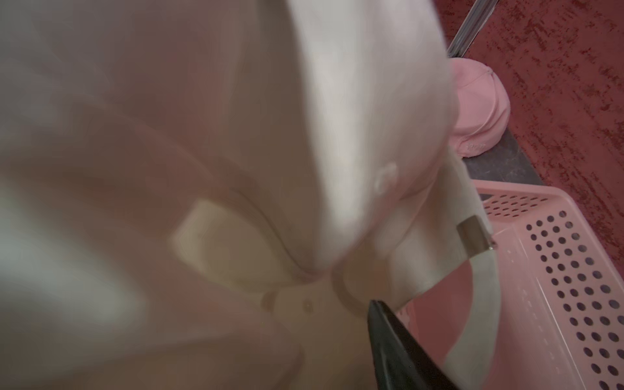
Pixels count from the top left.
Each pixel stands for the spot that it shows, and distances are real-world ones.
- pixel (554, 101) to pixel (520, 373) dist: 45.5 centimeters
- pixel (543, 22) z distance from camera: 43.7 centimeters
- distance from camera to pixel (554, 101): 42.0 centimeters
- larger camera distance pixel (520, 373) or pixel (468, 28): pixel (468, 28)
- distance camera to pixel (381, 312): 8.8 centimeters
